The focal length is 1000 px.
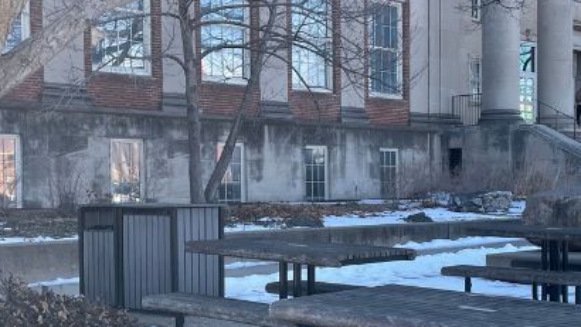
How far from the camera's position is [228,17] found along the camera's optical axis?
20.4m

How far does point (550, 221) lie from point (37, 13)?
1033cm

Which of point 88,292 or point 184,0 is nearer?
point 88,292

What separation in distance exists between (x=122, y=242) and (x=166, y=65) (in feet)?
39.9

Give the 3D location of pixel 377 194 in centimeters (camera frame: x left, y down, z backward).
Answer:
(-224, 80, -2560)

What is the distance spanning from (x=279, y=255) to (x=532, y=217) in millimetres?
6773

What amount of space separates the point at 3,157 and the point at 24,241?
23.1ft

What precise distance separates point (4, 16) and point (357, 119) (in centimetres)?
1840

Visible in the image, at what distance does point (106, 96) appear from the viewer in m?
20.0

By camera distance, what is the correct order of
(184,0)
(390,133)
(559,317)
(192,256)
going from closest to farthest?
(559,317) → (192,256) → (184,0) → (390,133)

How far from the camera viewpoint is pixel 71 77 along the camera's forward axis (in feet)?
63.2

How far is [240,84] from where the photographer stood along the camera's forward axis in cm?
2271

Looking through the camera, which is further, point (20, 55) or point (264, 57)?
point (264, 57)

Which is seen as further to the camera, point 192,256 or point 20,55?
point 192,256

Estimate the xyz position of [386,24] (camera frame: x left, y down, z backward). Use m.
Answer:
(-2.58, -3.74, -26.82)

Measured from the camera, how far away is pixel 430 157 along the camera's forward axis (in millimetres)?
27403

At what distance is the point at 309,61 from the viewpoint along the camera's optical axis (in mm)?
24642

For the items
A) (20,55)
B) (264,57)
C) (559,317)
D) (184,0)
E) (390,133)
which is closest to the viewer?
(559,317)

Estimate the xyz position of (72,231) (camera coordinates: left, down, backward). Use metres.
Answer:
(2.80, 0.88, -13.12)

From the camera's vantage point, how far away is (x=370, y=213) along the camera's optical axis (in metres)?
19.0

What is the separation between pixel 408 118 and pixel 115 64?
11.3 metres

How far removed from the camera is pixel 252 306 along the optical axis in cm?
656

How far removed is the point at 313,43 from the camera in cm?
1838
